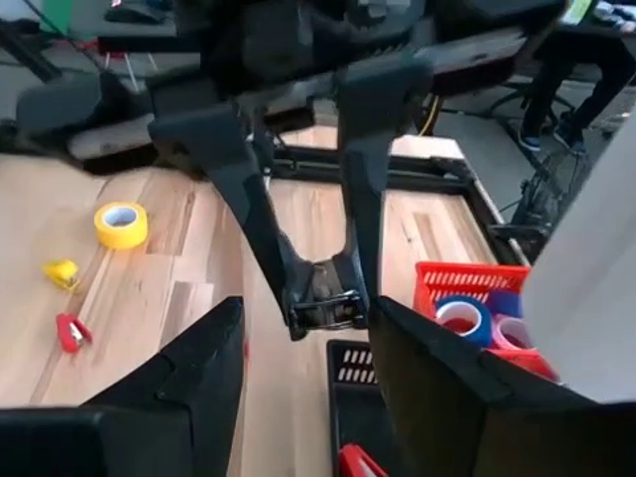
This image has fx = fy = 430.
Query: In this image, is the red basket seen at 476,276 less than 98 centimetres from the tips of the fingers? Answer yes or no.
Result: yes
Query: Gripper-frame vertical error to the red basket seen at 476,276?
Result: 14.9 centimetres down
